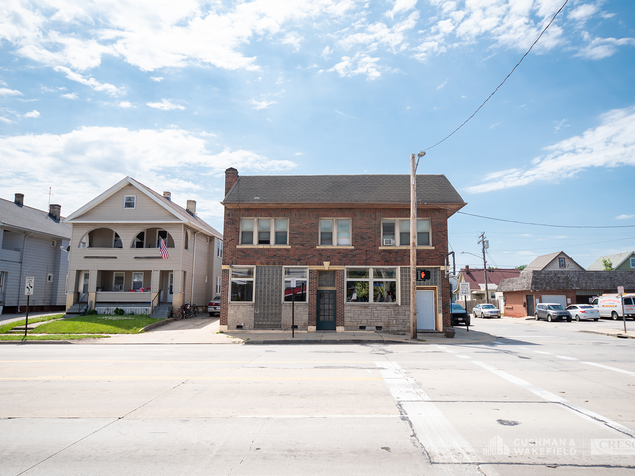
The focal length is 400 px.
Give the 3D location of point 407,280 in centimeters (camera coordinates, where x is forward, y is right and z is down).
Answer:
(2139, 488, 232)

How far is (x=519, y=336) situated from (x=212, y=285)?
81.8 ft

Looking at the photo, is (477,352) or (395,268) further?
(395,268)

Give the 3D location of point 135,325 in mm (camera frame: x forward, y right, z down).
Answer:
(23065, -10405, 5029)

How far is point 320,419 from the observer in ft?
20.0

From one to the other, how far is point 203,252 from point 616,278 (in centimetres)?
4174

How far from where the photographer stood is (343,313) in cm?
2124

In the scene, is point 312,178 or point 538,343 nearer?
point 538,343

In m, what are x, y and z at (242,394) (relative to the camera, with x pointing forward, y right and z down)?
(7.72, -1.44, 3.01)

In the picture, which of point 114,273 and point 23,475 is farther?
point 114,273

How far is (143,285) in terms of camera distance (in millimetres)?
30199

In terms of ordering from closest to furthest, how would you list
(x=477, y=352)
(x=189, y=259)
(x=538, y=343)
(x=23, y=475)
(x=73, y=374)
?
(x=23, y=475), (x=73, y=374), (x=477, y=352), (x=538, y=343), (x=189, y=259)

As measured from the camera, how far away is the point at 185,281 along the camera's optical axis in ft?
97.6

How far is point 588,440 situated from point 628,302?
38526 mm

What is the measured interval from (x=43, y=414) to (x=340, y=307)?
15.8 meters

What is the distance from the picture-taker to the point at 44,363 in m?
11.7

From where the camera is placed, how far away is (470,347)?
52.0 ft

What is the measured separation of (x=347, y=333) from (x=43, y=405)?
14.6 meters

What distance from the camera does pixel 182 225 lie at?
28.8 m

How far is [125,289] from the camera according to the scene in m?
30.3

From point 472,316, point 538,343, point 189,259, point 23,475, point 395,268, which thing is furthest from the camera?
point 472,316

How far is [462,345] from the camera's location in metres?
16.4

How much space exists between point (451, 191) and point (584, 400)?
16.1 metres
